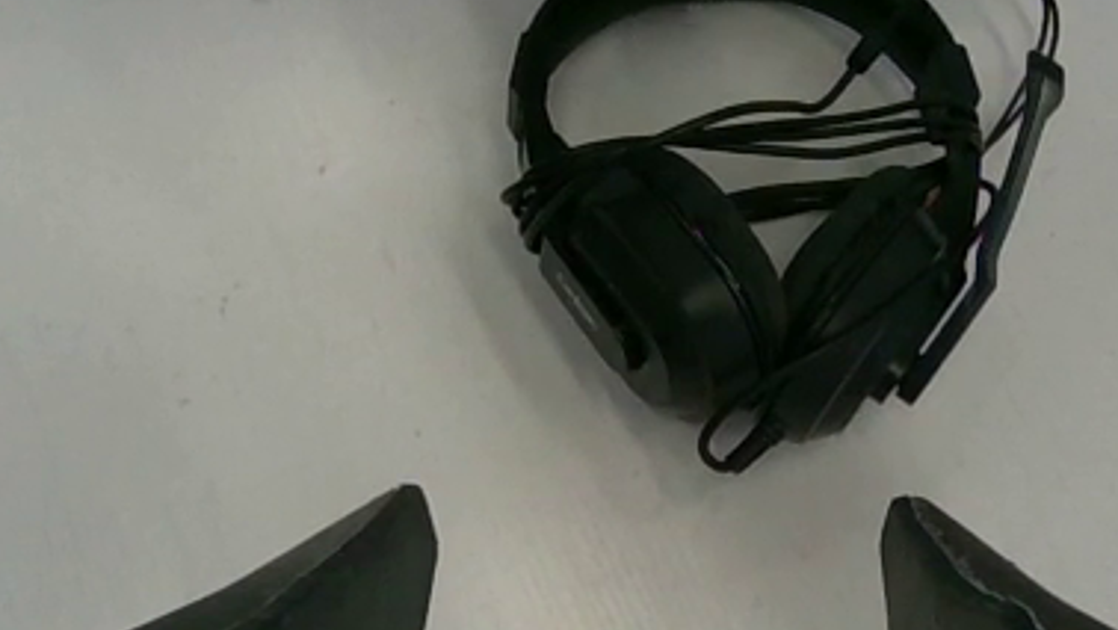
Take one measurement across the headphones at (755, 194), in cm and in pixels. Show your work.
True size ≈ 15.5 cm
Endpoints: (520, 162), (1004, 229)
Size in the image = √((1004 - 520)² + (229 - 162)²) = 489 px
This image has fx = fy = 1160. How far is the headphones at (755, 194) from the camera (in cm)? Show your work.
Distance from the camera = focal length · true size / size in the image = 1160 · 15.5 / 489 = 36.8 cm
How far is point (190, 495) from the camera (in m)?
0.354
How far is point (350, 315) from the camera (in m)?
0.379
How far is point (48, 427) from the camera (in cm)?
35.1
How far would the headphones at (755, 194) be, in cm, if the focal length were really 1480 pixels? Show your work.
Distance from the camera = focal length · true size / size in the image = 1480 · 15.5 / 489 = 46.9 cm
